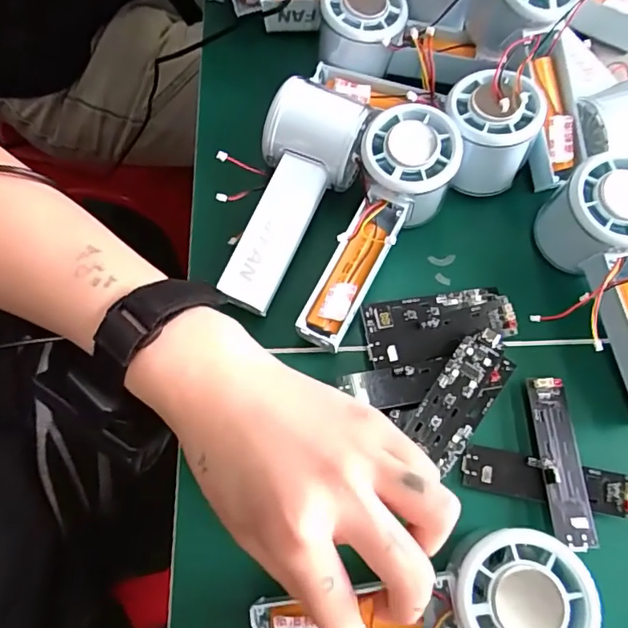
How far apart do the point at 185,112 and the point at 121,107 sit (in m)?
0.070

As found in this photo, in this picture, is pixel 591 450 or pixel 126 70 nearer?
pixel 591 450

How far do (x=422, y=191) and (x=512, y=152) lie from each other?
66 mm

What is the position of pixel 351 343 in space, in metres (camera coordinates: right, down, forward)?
(0.023, 0.018, 0.334)

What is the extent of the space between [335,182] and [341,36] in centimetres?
9.9

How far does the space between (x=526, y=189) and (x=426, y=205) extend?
85mm

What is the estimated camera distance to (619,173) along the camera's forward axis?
0.991 feet

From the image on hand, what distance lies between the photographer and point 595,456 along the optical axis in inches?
12.19

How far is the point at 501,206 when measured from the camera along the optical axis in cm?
36.4

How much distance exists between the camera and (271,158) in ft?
1.114

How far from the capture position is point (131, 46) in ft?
1.841

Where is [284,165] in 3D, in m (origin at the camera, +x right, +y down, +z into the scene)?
(-0.018, -0.092, 0.332)

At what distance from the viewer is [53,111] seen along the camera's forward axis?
602mm

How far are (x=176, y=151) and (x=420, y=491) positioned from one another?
1.845ft

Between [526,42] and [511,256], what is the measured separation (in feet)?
0.445

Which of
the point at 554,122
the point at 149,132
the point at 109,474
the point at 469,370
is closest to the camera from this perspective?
the point at 469,370

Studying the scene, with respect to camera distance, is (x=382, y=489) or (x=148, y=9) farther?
(x=148, y=9)

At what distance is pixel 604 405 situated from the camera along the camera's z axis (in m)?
0.320

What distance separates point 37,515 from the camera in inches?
13.15

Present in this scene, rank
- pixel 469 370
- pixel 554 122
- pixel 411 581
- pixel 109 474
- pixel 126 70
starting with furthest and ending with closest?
pixel 126 70 → pixel 109 474 → pixel 554 122 → pixel 469 370 → pixel 411 581

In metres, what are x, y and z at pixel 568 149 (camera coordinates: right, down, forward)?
(0.162, -0.104, 0.339)

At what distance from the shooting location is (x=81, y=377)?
0.263 meters

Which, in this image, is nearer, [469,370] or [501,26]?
[469,370]
